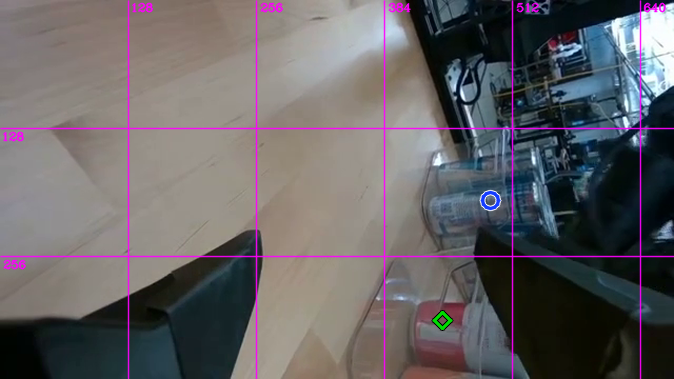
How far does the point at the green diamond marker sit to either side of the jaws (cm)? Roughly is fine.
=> 10 centimetres right.
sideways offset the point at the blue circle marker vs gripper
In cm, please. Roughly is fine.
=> 18 centimetres right.
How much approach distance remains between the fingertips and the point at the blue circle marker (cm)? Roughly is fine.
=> ~30 centimetres.
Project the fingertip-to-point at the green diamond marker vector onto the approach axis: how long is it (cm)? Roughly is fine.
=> ~18 centimetres.
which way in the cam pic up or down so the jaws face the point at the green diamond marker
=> Down.
